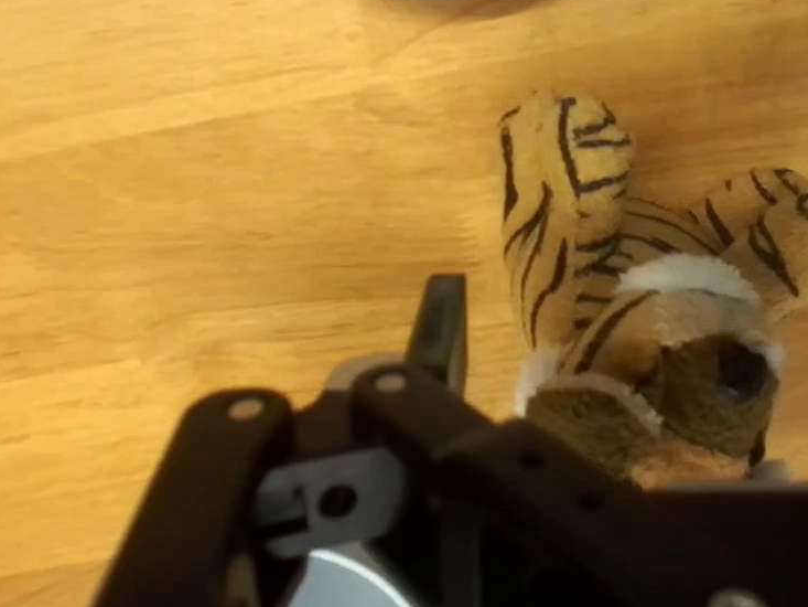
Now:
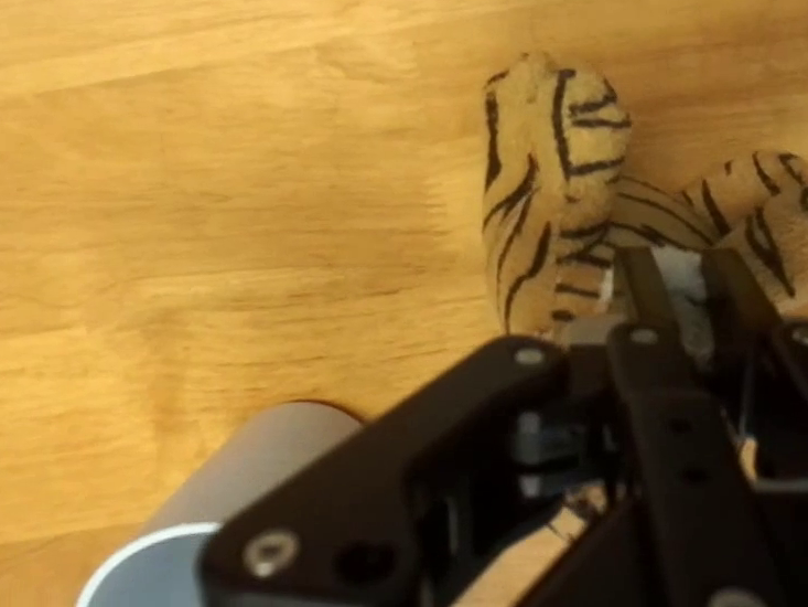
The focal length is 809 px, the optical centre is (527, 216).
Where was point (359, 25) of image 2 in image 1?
[393, 74]
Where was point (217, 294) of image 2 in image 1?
[262, 325]
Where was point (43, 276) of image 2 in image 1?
[98, 312]
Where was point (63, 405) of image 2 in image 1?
[117, 433]
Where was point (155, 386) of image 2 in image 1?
hidden
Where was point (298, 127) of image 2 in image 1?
[336, 169]
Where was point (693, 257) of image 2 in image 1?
moved
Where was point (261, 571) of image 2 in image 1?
on the gripper
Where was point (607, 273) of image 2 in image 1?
moved
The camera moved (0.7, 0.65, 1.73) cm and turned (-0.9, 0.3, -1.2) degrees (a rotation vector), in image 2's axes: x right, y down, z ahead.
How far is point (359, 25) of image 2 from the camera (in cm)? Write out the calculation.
Same point in image 1: (393, 74)
Lens distortion: small
Without the rotation = (393, 74) rotated by (0.9, -0.3, 1.2) degrees = (391, 58)
Parallax in y = 58 - 25 = 33 px
Pixels from centre = 58 - 216 = -158 px
Depth = (focal length · move down - pixels from centre · move ahead) / parallax = (809 · 0.65 - (-158) · 1.73) / 33 = (525.85 - (-273.34)) / 33 = 799.19 / 33 = 24.2 cm
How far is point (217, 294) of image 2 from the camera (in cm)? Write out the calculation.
Same point in image 1: (262, 325)
Lens distortion: small
Without the rotation = (262, 325) rotated by (0.9, -0.3, 1.2) degrees = (256, 307)
Parallax in x = 256 - 217 = 39 px
Pixels from centre = 256 - 527 = -271 px
Depth = (focal length · move right - pixels from centre · move ahead) / parallax = (809 · 0.7 - (-271) · 1.73) / 39 = (566.3 - (-468.83)) / 39 = 1035.13 / 39 = 26.5 cm
